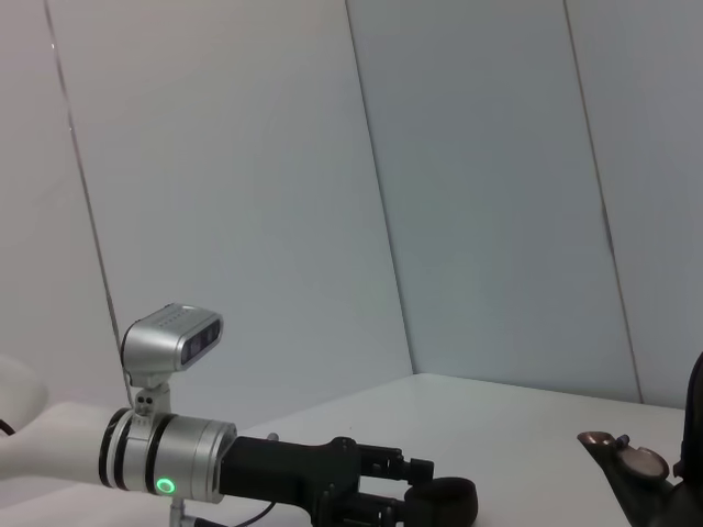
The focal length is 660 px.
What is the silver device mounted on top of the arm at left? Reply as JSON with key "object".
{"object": "camera"}
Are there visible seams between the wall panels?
Yes, there are visible seams between the wall panels.
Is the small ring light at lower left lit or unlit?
Lit, glowing green
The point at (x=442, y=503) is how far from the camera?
45.8 centimeters
